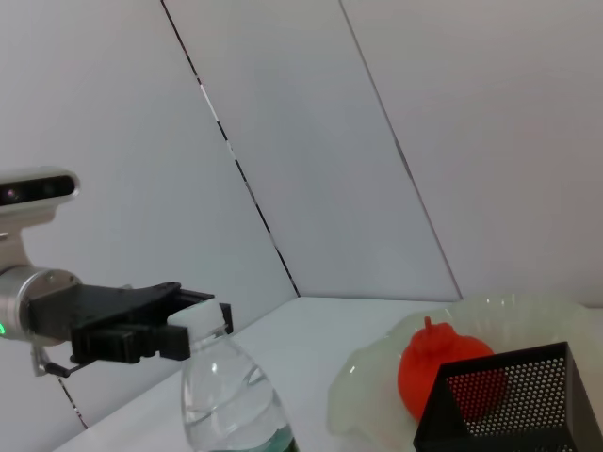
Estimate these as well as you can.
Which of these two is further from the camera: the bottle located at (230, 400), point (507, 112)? It's point (507, 112).
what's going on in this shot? A black robot gripper is at the white cap of a clear bottle, with a red fruit-shaped object, a pale wavy-edged dish and a black mesh container to the right on a white surface.
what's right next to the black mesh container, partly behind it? the red fruit-shaped object
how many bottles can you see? one
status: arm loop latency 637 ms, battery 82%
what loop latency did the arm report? The arm loop latency is 637 ms.
